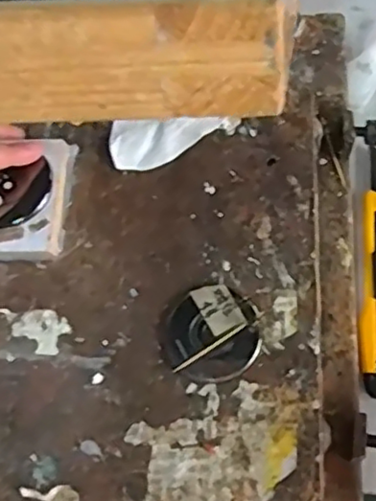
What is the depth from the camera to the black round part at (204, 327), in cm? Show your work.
Opposite edges: (160, 333), (260, 333)
Real size across the view ≈ 5.9 cm
Size in the image = 260 - 160 = 100 px
Focal length ≈ 620 px
Distance = focal length * real size / size in the image = 620 * 5.9 / 100 = 36.6 cm
